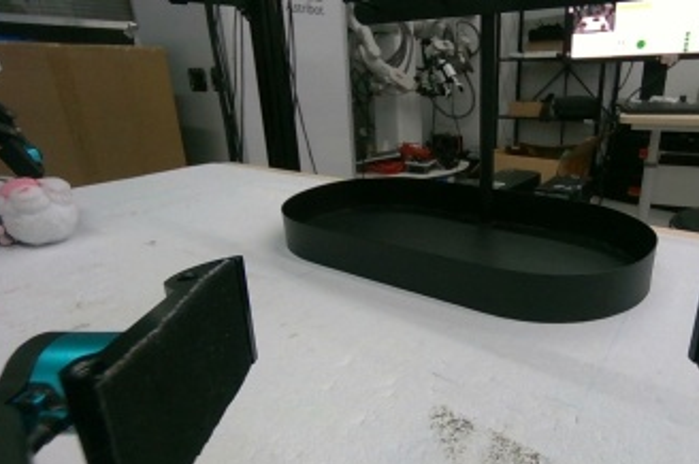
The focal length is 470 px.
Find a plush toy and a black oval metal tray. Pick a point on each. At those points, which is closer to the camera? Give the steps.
Plush toy: pixel (35, 207), depth ≈ 38.0 cm
Black oval metal tray: pixel (546, 260), depth ≈ 33.7 cm
Compare the depths: 33.7 < 38.0
Closer: black oval metal tray
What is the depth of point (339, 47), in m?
2.559
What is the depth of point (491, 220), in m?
0.416
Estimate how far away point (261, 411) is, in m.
0.196
